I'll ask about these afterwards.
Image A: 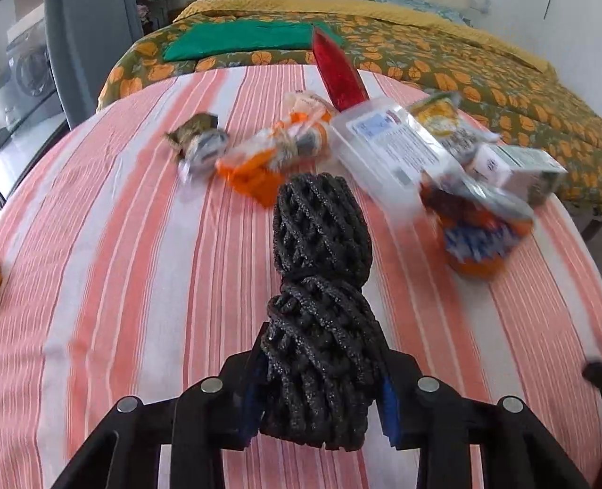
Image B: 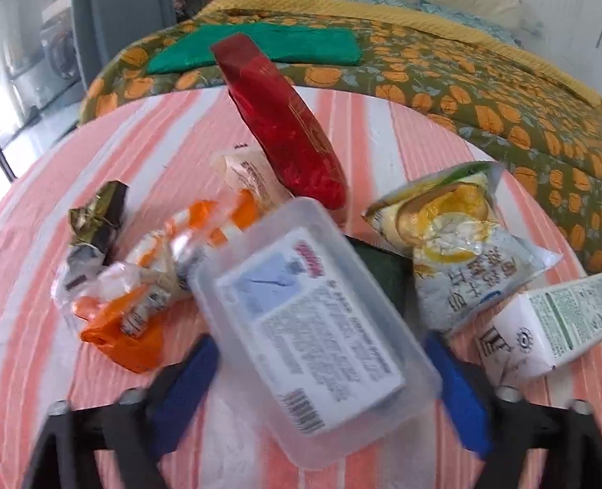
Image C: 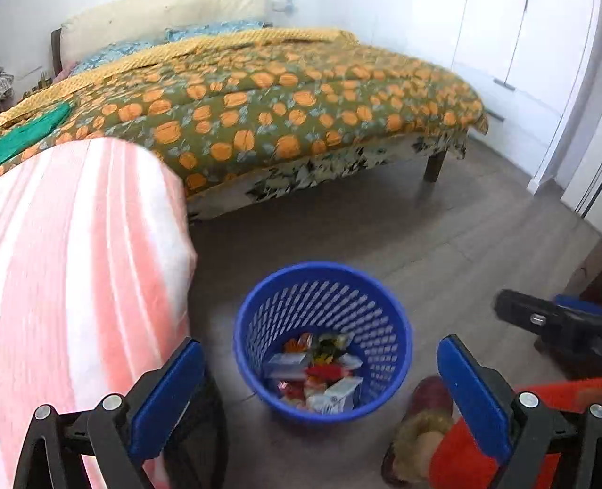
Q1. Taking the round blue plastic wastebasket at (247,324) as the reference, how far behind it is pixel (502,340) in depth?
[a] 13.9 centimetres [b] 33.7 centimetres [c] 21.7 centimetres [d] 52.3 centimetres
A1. c

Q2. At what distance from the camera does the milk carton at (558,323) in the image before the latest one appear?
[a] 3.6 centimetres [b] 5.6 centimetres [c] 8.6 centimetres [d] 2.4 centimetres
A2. c

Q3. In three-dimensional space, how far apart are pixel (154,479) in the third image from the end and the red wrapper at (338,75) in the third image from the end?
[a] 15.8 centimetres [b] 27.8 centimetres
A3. b

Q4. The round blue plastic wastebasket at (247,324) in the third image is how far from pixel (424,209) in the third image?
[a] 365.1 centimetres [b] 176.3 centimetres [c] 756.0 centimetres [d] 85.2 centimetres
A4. d

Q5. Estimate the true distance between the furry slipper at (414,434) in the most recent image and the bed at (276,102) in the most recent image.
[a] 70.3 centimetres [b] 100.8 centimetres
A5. a

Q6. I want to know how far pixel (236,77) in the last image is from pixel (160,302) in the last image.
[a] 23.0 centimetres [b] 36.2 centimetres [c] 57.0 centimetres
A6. c

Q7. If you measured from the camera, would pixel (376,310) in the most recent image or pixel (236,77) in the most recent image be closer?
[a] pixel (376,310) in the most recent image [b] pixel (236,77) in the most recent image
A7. a

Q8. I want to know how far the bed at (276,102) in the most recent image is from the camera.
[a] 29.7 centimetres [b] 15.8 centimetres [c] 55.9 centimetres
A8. c

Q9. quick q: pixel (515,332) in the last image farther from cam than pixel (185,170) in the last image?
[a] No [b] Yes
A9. b

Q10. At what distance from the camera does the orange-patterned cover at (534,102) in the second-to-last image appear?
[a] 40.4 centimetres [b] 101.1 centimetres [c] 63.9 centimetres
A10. a

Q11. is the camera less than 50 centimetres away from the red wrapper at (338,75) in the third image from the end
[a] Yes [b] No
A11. a

